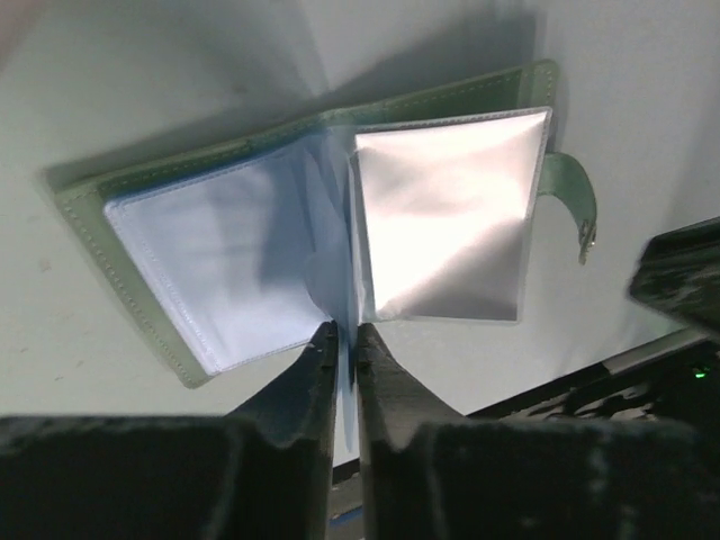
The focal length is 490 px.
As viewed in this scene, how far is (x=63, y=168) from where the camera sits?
135mm

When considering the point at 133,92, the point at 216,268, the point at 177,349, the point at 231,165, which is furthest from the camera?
the point at 177,349

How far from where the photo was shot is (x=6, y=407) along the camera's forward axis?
0.19 metres

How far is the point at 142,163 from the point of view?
14.2 cm

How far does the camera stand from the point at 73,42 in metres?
0.12

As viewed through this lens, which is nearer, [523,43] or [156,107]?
[156,107]

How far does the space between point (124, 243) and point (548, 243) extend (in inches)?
7.17

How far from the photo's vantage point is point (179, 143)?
0.465 feet

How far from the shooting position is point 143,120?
0.13m

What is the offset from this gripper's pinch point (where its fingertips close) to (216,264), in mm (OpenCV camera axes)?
(-48, -21, 25)

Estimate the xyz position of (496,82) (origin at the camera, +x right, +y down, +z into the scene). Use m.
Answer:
(0.045, -0.062, 0.161)

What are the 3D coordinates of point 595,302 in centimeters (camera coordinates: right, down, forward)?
(13.7, 1.9, 28.2)

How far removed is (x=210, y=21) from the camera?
123mm

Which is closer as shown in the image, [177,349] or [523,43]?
[523,43]

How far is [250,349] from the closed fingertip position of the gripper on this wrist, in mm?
76

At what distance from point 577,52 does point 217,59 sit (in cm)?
11.9

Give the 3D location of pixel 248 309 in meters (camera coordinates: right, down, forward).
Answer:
(-0.045, 0.016, 0.193)

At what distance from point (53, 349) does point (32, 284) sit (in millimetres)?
33

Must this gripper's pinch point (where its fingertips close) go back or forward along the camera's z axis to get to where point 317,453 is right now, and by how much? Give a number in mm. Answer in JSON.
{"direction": "back", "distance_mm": 80}

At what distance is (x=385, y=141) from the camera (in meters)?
0.15

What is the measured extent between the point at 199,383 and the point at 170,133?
12.1cm

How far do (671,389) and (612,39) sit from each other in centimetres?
30.1

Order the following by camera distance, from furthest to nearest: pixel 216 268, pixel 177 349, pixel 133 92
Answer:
pixel 177 349
pixel 216 268
pixel 133 92

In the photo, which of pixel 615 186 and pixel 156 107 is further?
pixel 615 186

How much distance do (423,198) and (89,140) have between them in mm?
107

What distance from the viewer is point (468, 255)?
0.647ft

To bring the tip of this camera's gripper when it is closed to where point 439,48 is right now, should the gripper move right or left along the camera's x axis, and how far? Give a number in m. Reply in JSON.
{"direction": "right", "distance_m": 0.028}
